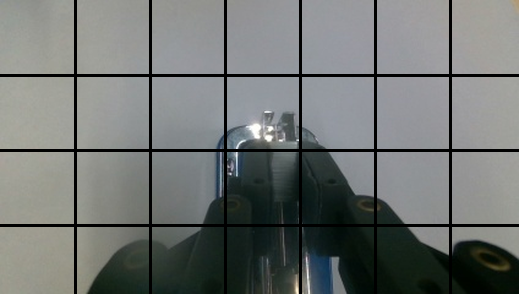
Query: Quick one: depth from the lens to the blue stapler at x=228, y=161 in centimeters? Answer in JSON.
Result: {"answer_cm": 12.7}
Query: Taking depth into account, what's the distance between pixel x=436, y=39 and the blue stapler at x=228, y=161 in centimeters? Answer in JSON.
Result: {"answer_cm": 17.7}
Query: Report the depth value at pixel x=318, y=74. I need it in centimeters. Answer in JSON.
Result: {"answer_cm": 17.3}
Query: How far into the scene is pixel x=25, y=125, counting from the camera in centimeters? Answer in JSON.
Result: {"answer_cm": 14.7}
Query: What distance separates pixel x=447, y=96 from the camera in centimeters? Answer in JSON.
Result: {"answer_cm": 17.6}
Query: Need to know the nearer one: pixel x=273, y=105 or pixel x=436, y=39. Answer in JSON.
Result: {"answer": "pixel x=273, y=105"}
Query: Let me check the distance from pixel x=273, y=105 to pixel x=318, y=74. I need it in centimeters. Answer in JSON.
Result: {"answer_cm": 3.8}
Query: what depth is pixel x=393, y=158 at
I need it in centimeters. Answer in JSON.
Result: {"answer_cm": 15.8}
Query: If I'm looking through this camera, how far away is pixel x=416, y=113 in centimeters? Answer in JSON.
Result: {"answer_cm": 17.0}
